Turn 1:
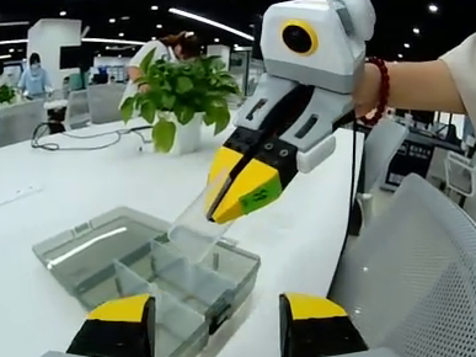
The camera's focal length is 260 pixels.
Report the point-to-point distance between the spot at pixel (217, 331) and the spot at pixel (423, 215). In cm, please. ~24.7 cm
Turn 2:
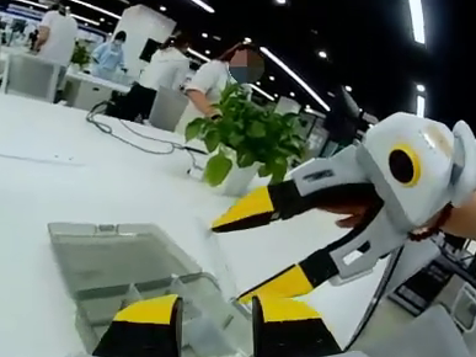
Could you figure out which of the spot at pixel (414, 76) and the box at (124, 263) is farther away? the spot at pixel (414, 76)
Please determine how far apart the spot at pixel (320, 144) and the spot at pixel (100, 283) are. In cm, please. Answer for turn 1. ~23.6 cm
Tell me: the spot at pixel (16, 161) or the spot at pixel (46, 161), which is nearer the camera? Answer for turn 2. the spot at pixel (16, 161)
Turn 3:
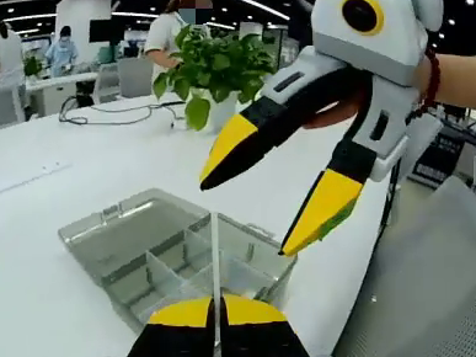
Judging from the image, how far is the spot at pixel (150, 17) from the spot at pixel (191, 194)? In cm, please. ~624.4 cm
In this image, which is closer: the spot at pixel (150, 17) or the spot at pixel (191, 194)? the spot at pixel (191, 194)
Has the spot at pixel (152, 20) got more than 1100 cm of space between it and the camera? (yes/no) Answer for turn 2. no
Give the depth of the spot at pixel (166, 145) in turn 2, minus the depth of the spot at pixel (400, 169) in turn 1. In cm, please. -157.8 cm
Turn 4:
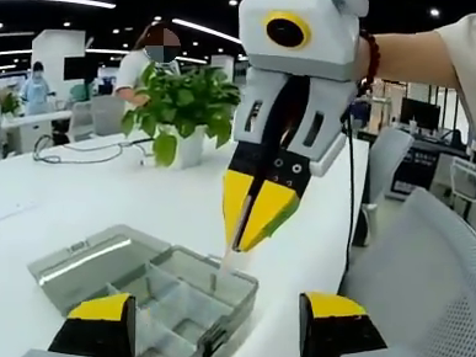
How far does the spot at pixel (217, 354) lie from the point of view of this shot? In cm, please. ~20.7 cm
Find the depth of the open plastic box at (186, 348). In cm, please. ~16.7 cm
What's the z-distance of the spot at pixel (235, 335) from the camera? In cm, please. ~23.3 cm
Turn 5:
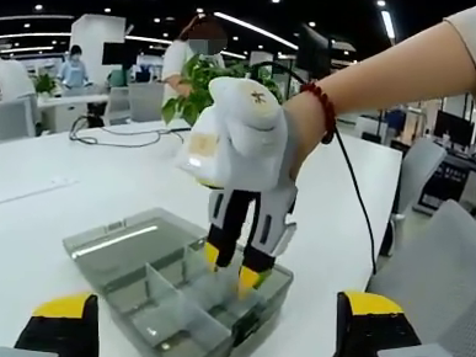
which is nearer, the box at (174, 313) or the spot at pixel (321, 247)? the box at (174, 313)
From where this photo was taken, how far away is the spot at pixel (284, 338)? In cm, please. ~22.8 cm
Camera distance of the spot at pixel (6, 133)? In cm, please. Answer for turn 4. ~203.0 cm
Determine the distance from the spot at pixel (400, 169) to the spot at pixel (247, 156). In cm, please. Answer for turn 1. ~304.9 cm
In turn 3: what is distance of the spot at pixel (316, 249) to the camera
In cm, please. ~33.6 cm
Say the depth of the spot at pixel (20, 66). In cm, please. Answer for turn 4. ~398.4 cm
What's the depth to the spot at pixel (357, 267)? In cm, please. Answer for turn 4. ~31.8 cm
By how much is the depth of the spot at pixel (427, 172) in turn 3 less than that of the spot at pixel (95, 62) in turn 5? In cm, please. 199.7 cm
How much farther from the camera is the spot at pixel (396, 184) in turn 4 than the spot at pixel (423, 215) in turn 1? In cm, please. 245.6 cm
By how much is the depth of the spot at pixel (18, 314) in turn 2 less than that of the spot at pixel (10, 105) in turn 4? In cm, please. 193.8 cm
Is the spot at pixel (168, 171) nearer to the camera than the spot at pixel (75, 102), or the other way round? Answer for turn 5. the spot at pixel (168, 171)
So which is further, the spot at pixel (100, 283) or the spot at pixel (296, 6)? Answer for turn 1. the spot at pixel (100, 283)
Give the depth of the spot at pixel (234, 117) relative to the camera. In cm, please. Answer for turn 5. ~14.7 cm
